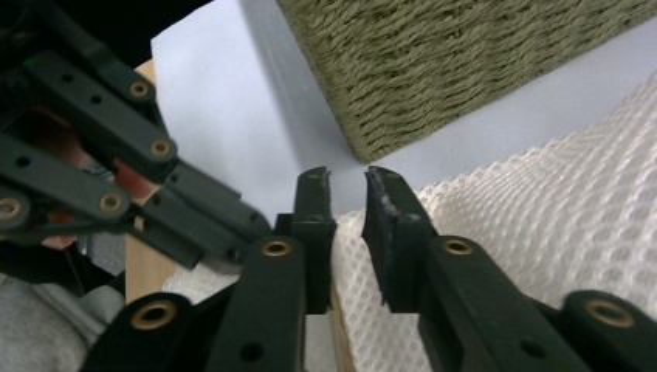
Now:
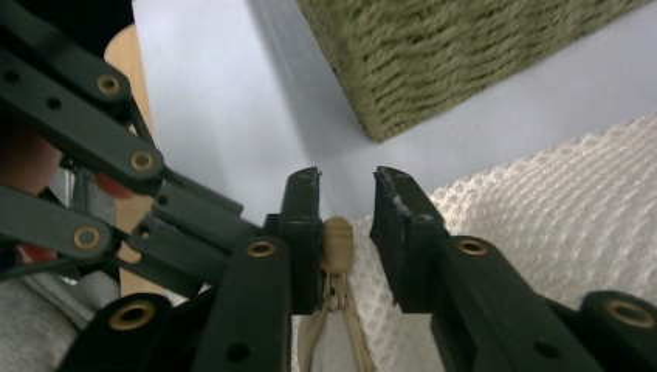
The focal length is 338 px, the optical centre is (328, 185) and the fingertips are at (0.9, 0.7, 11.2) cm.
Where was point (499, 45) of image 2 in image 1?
[466, 80]
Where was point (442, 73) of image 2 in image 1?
[418, 103]
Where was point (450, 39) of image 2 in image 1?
[421, 74]
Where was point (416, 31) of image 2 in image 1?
[391, 68]
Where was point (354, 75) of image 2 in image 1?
[339, 103]
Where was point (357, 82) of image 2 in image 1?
[342, 109]
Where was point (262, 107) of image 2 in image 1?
[263, 132]
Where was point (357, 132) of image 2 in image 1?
[346, 154]
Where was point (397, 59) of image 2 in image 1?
[377, 91]
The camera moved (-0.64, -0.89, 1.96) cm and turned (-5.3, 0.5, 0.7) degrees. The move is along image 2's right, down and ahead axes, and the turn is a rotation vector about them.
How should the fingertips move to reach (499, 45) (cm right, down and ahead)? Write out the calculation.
Same point in image 1: (466, 80)
Lens distortion: small
Without the rotation = (466, 80) rotated by (5.3, -0.5, -0.7) degrees = (466, 43)
Shift in x = 466 − 499 = -33 px
Pixels from centre = 466 − 328 = 138 px
Depth = (focal length × move right − pixels from centre × move ahead) ÷ shift = (338 × (-0.64) − 138 × 1.96) ÷ (-33) = (-216.32 − 270.48) ÷ (-33) = -486.8 ÷ (-33) = 14.8 cm
Right of the camera = (x − centre x) × depth ÷ focal length = (499 − 328) × 14.8 ÷ 338 = 7.5 cm
Down from the camera = (y − centre y) × depth ÷ focal length = (45 − 185) × 14.8 ÷ 338 = -6.1 cm
From the fingertips = (right, down, depth) − fingertips = (7.5, -6.1, 14.8) − (0.9, 0.7, 11.2) = (6.6, -6.8, 3.6) cm
If I closed now, would that point be between the fingertips? no
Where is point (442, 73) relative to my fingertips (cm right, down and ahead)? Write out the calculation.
Same point in image 1: (418, 103)
Lens distortion: small
Without the rotation = (418, 103) rotated by (5.3, -0.5, -0.7) degrees = (416, 68)
Shift in x = 416 − 442 = -26 px
Pixels from centre = 416 − 328 = 88 px
Depth = (focal length × move right − pixels from centre × move ahead) ÷ shift = (338 × (-0.64) − 88 × 1.96) ÷ (-26) = (-216.32 − 172.48) ÷ (-26) = -388.8 ÷ (-26) = 15.0 cm
Right of the camera = (x − centre x) × depth ÷ focal length = (442 − 328) × 15.0 ÷ 338 = 5.1 cm
Down from the camera = (y − centre y) × depth ÷ focal length = (73 − 185) × 15.0 ÷ 338 = -5.0 cm
From the fingertips = (right, down, depth) − fingertips = (5.1, -5.0, 15.0) − (0.9, 0.7, 11.2) = (4.2, -5.7, 3.8) cm
If I closed now, would that point be between the fingertips? no
